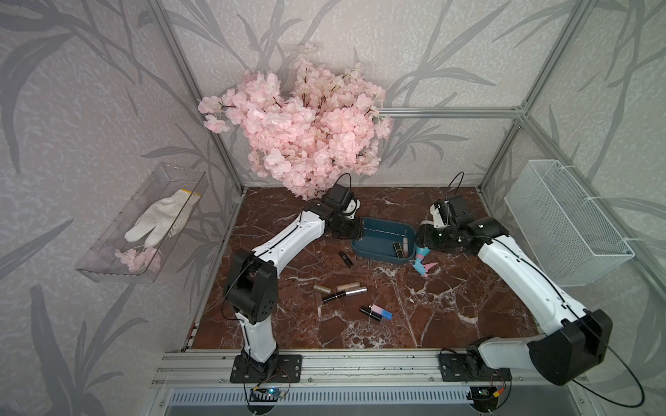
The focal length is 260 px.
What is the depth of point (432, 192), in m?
1.210
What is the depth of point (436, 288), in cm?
91.8
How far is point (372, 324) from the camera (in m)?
0.835
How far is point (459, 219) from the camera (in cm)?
59.9
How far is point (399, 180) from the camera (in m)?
1.253
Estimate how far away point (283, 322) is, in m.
0.838
